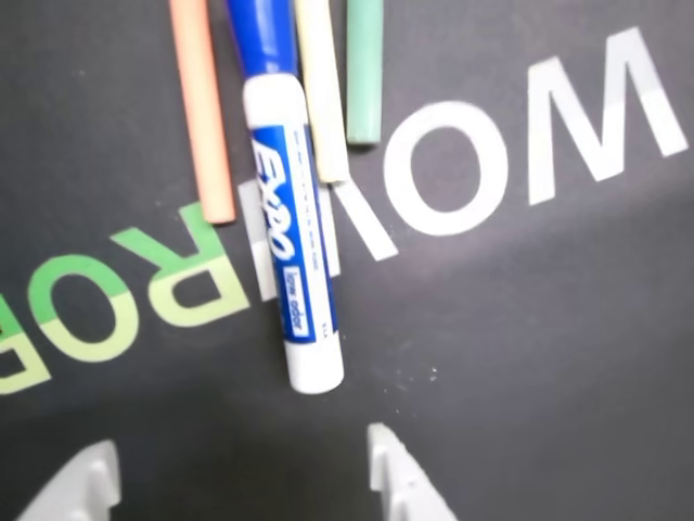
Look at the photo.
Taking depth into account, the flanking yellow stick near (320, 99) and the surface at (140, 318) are 10 centimetres apart.
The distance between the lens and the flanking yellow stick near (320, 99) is 11 centimetres.
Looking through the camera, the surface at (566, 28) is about 11 centimetres away.
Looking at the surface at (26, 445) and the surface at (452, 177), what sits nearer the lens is the surface at (452, 177).
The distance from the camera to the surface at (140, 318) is 14 centimetres.
